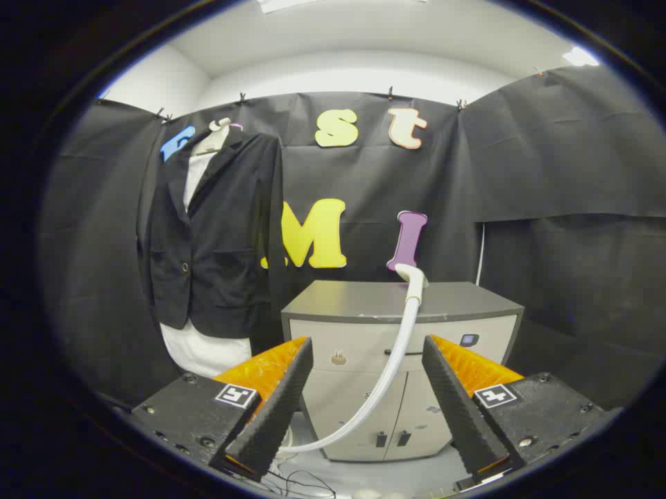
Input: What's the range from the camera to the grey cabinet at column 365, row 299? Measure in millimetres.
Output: 508 millimetres
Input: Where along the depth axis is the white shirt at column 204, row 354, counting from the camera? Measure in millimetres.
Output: 453 millimetres
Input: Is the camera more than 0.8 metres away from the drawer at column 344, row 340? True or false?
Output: false
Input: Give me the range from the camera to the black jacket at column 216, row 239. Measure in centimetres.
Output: 49.5 centimetres
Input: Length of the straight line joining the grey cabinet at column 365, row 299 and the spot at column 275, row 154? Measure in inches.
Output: 20.0 inches
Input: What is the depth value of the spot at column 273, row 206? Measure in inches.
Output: 21.5 inches
